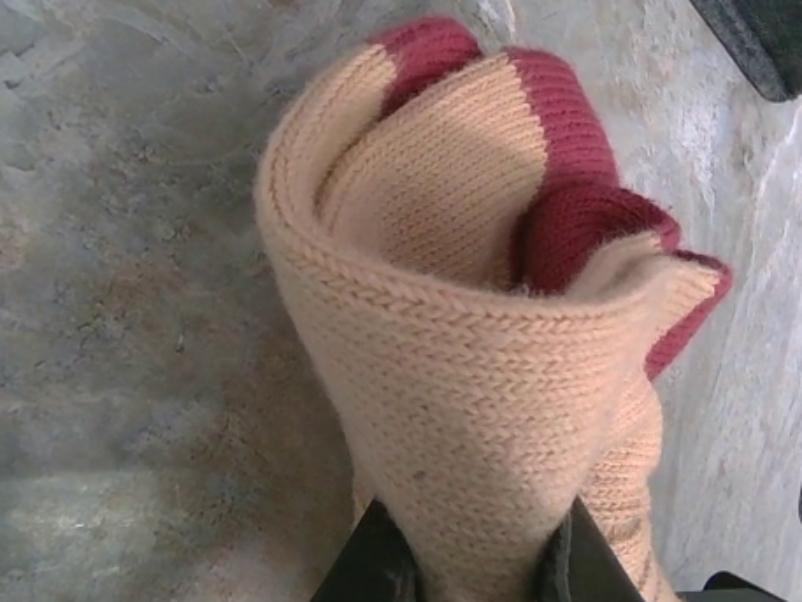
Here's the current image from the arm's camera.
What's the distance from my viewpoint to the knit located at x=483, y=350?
6.0cm.

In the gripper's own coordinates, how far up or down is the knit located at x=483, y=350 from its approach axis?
Up: 3.9cm.

